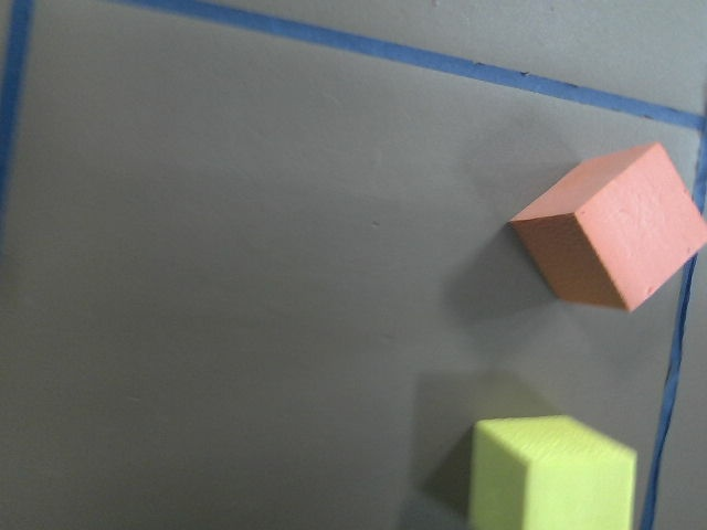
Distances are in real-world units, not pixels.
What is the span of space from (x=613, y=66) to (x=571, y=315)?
0.503 feet

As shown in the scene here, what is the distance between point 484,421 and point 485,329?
0.054 meters

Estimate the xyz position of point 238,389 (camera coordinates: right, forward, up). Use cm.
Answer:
(-6.1, 27.1, -6.4)

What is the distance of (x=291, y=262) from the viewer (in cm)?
27.4

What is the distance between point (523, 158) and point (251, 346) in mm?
188

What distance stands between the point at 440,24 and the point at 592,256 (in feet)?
0.498

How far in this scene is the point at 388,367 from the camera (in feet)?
0.945

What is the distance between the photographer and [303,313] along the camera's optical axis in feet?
0.908

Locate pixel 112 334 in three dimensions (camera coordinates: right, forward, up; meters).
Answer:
(-0.121, 0.257, -0.033)

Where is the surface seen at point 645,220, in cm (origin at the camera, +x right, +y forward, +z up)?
(14.3, 25.2, 2.3)

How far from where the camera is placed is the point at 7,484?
0.817ft

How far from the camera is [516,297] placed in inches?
11.94

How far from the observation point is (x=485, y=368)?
0.301 m

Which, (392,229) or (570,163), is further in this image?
(570,163)

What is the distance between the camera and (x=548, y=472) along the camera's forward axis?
0.248 metres

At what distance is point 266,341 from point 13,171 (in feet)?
0.482

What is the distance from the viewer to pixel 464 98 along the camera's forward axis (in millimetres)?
292

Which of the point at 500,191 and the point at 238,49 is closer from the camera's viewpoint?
the point at 238,49

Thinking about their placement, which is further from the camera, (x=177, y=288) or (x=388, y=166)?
(x=388, y=166)

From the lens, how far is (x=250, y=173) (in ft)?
0.879

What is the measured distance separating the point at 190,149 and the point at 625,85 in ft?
0.853
